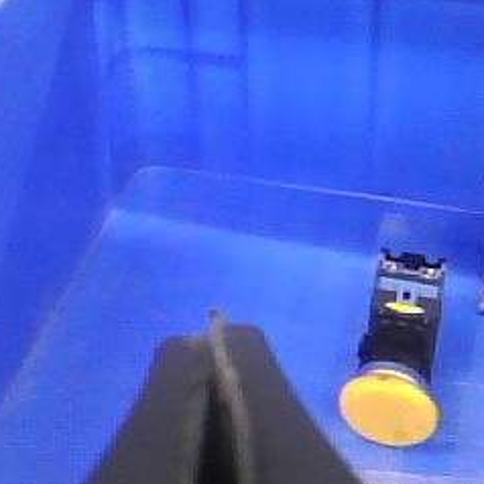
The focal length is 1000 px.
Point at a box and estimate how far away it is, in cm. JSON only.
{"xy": [206, 100], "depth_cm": 51.3}
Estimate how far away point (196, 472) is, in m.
0.09
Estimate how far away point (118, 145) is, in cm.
52.4
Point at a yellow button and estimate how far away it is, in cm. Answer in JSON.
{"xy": [387, 405], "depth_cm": 39.6}
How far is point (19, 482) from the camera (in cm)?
40.1
